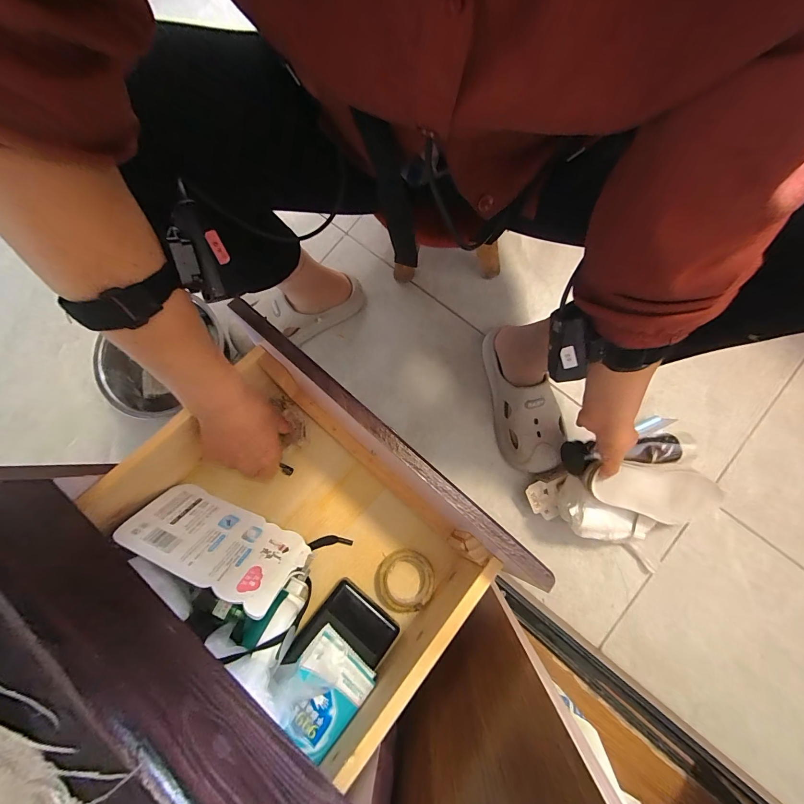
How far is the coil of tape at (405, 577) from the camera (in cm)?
37.5
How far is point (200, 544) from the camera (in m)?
0.350
